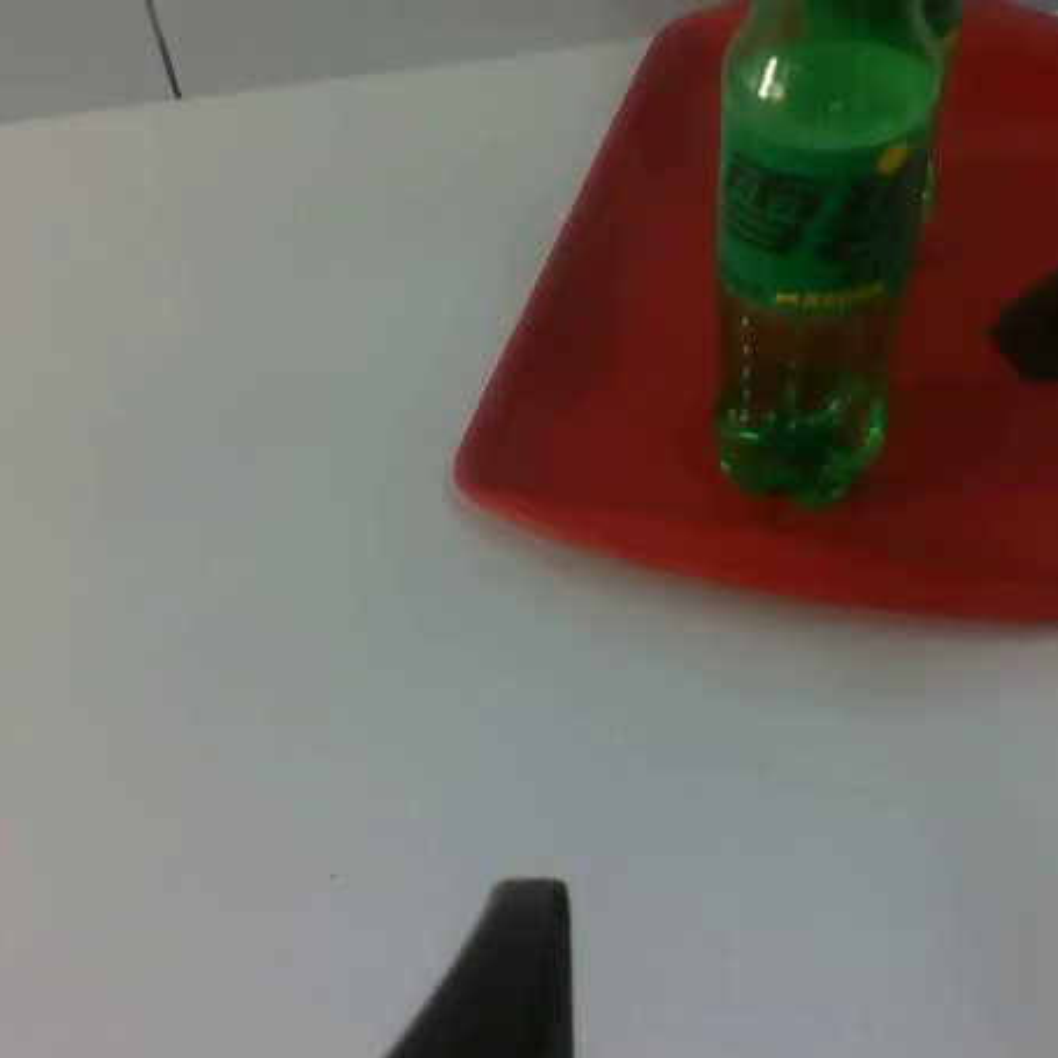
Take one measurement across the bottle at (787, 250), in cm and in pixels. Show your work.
Physical size ~ 6.0 cm
Edge pixels: (720, 248), (913, 254)
Size in the image = sqrt((913 - 720)**2 + (254 - 248)**2) = 193 px
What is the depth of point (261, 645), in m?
0.49
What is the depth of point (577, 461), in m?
0.54
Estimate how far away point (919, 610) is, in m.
0.47
